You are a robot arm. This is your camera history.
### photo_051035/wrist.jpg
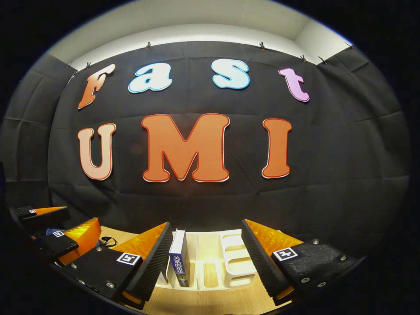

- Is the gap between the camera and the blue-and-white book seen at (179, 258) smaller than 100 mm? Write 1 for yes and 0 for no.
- 0
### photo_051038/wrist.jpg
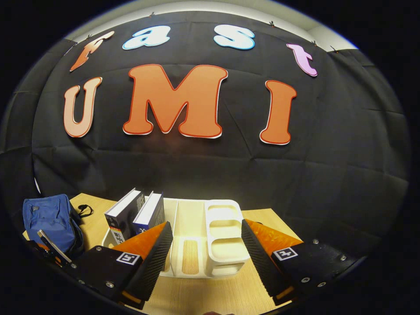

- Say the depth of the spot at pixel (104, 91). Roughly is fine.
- Approximately 373 mm.
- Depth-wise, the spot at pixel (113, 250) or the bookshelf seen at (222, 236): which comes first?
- The spot at pixel (113, 250).
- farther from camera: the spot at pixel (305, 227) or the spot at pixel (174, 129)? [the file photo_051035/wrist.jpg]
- The spot at pixel (305, 227).
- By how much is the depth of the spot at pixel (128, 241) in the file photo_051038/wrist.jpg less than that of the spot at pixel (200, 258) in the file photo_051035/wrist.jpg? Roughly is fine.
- 340 mm.
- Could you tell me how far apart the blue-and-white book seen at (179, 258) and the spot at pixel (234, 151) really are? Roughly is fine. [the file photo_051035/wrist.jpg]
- Approximately 468 mm.
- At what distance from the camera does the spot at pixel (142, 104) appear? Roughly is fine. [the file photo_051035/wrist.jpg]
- Approximately 530 mm.
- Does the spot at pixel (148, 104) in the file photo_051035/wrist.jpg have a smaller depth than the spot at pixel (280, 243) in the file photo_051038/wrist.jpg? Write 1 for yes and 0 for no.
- 0
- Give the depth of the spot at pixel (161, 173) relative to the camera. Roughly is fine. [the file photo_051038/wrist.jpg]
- Approximately 513 mm.
